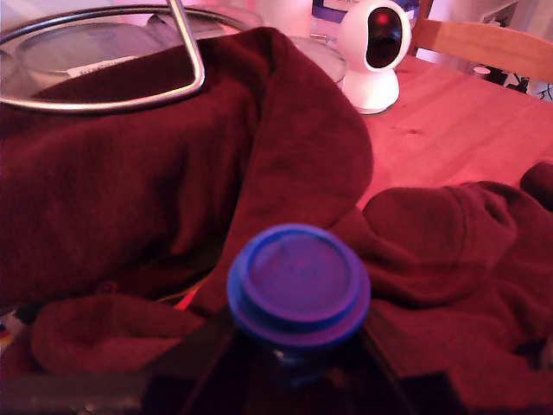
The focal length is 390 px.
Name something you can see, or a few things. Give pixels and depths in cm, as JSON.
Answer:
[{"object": "tabletop", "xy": [449, 130], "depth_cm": 45.3}]

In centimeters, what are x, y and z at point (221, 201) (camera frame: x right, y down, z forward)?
(-3.4, -0.6, 22.9)

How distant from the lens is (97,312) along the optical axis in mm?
177

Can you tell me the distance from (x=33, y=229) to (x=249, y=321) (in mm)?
134

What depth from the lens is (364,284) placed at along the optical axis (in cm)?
9.7

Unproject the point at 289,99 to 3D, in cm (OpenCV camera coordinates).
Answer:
(0.6, -6.5, 22.7)

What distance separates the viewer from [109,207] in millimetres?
191

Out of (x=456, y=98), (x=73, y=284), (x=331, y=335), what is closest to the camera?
(x=331, y=335)

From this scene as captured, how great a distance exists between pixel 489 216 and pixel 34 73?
1.089ft

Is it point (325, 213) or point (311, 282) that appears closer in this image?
point (311, 282)

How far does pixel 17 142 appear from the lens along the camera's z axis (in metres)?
0.189

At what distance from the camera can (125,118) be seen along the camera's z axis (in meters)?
0.208

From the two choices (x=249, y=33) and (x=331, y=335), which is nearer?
(x=331, y=335)

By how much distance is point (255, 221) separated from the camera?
0.771ft

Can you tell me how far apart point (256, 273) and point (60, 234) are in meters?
0.128

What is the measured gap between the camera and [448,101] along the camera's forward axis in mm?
505

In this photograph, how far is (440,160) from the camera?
0.406 metres

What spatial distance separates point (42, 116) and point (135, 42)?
0.405ft
